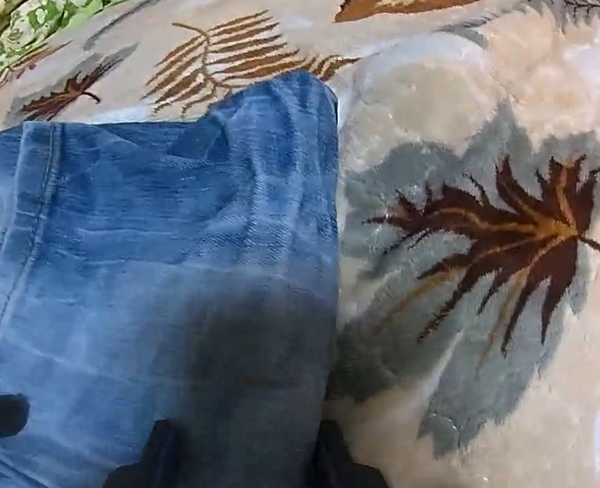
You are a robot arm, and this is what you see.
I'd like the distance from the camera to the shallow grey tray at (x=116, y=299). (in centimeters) not in frame
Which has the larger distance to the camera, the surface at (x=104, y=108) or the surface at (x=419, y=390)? the surface at (x=104, y=108)
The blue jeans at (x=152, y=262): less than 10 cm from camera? no
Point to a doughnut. not in frame
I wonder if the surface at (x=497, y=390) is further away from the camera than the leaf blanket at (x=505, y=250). no
